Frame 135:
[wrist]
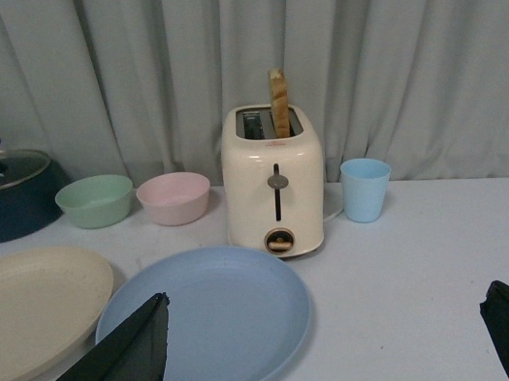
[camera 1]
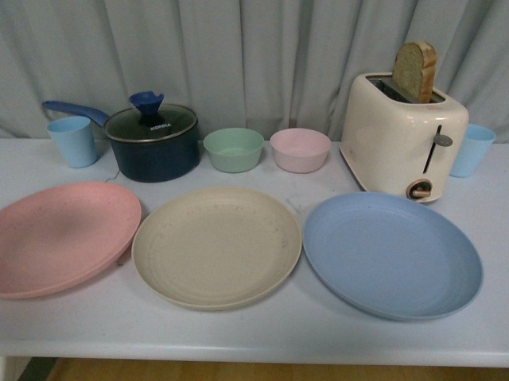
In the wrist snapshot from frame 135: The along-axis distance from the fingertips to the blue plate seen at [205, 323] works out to 0.236 m.
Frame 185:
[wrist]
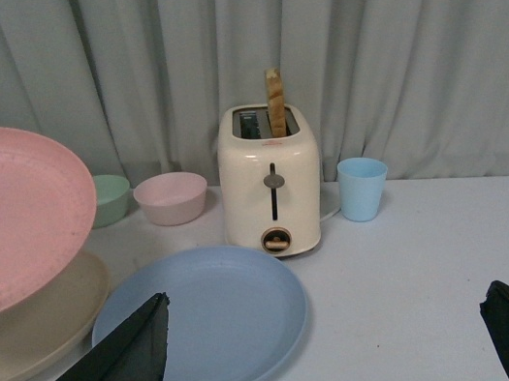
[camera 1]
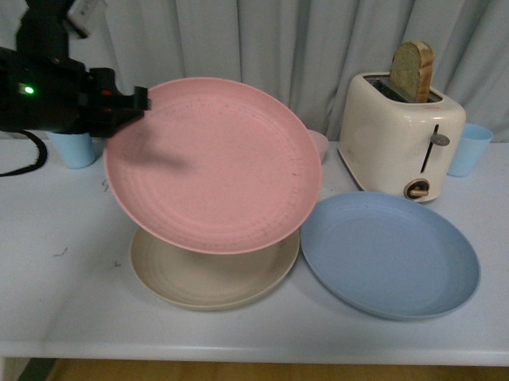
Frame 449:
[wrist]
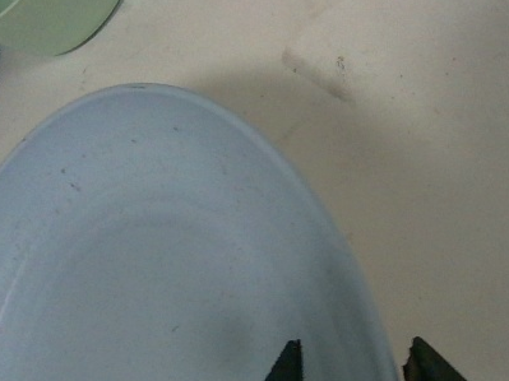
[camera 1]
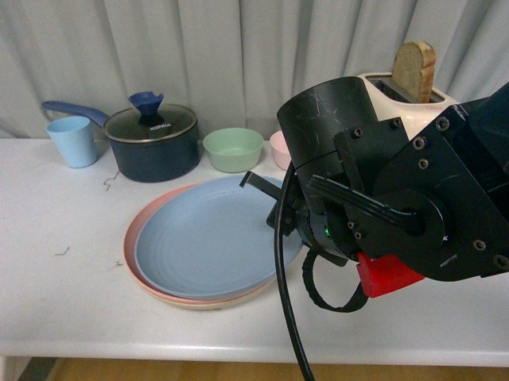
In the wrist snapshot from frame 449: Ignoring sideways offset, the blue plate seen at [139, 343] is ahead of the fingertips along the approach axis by 0.043 m.
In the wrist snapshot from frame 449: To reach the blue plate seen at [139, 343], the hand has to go left.
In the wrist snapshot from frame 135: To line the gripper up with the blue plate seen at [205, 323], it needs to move 0.091 m left.
